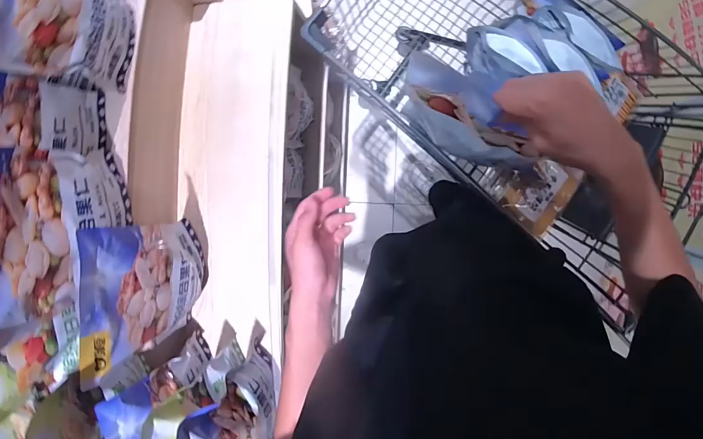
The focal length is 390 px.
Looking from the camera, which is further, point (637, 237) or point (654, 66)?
point (654, 66)

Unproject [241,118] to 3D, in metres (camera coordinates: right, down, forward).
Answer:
(-0.186, -0.166, 0.627)

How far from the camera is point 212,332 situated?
673 millimetres

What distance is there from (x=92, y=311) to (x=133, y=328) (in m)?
0.09

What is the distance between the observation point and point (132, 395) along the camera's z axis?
43.3 cm

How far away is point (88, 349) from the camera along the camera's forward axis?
14.70 inches

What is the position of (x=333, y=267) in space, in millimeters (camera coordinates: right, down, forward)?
(-24, 62, 504)

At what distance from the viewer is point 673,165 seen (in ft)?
2.76

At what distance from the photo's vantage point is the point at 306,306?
0.46 meters

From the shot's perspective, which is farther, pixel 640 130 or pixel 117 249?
pixel 640 130

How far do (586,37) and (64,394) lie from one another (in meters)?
0.94

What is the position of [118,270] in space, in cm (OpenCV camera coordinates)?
(-28.4, 7.2, 41.9)

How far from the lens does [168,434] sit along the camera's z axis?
427mm

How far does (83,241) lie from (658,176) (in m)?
1.34

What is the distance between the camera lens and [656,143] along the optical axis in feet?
1.90

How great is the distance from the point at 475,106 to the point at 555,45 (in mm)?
338

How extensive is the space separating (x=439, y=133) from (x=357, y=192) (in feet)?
2.78

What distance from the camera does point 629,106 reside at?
63.6 centimetres

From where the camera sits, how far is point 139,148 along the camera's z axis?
51.9 cm

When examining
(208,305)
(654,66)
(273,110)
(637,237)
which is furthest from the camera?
(654,66)

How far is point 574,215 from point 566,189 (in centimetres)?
5.8

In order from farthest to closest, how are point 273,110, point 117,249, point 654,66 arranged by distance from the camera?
point 654,66, point 273,110, point 117,249
